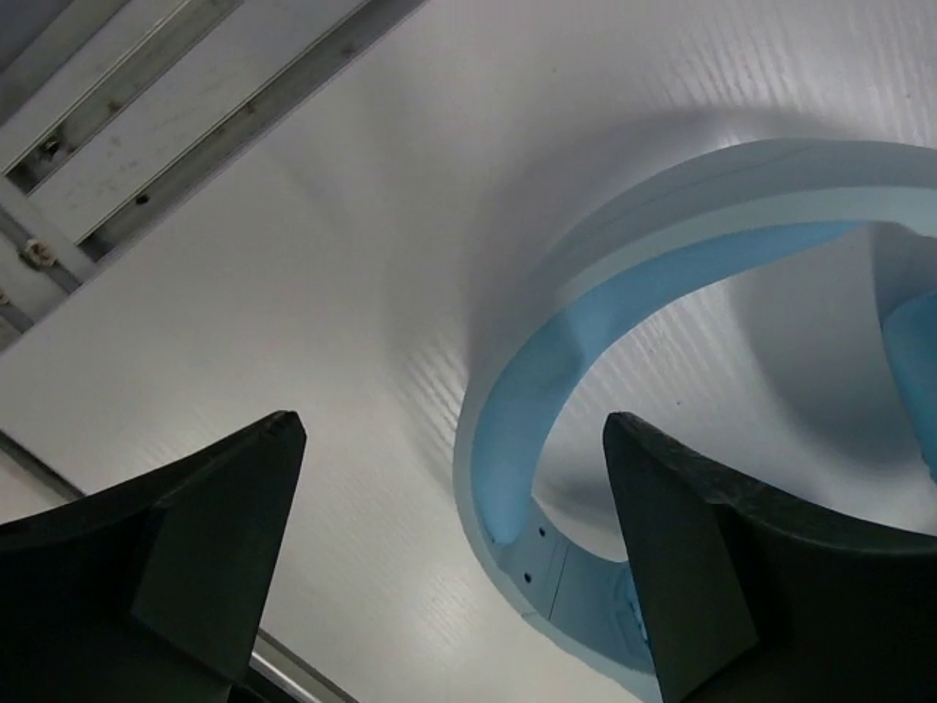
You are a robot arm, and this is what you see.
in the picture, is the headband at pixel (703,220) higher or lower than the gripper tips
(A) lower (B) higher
B
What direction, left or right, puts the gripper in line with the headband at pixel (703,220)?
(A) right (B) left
A
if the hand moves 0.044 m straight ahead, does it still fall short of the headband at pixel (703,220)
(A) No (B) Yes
A
